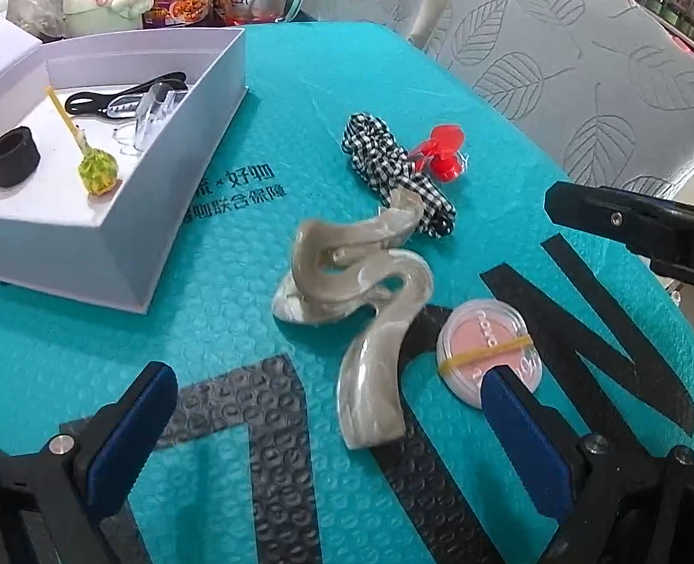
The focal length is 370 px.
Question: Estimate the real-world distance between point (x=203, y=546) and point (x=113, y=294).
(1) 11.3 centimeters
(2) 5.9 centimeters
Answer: 1

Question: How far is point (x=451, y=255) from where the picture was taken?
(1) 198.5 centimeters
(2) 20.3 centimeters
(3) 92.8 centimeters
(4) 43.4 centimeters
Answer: 2

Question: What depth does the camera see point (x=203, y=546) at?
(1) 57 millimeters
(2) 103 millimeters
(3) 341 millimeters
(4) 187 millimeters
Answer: 2

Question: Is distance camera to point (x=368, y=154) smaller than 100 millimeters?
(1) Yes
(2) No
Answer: 2

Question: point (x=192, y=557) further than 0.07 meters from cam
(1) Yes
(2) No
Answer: 1

